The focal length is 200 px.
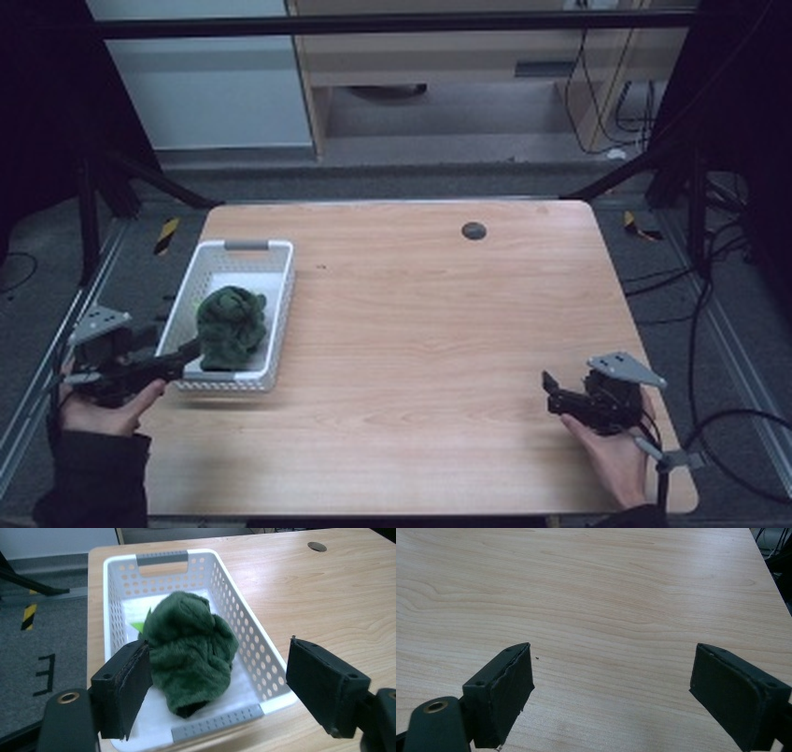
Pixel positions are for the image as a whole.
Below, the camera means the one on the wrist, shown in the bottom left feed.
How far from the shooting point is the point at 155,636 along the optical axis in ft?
0.714

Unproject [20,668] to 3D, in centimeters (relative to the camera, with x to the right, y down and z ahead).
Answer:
(-76.9, 12.3, 87.3)

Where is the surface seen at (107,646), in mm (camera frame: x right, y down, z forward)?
(-92, 6, 205)

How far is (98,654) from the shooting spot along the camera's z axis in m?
0.283

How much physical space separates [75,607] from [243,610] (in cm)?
112.4

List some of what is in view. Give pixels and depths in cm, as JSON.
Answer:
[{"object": "cloth", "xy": [189, 648], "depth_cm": 21.5}]

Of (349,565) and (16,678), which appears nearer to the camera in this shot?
(349,565)

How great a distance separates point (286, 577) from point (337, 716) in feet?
1.360

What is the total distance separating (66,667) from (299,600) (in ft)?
3.113

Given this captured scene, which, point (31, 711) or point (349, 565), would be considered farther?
point (31, 711)

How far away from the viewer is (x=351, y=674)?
67 mm

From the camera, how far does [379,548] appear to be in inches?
21.29

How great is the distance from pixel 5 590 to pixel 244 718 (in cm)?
149.3

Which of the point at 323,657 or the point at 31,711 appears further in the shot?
the point at 31,711

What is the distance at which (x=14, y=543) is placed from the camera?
1111 millimetres

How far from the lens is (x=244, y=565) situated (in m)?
0.442

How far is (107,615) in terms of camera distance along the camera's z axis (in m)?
0.226

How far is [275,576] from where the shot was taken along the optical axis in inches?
16.76
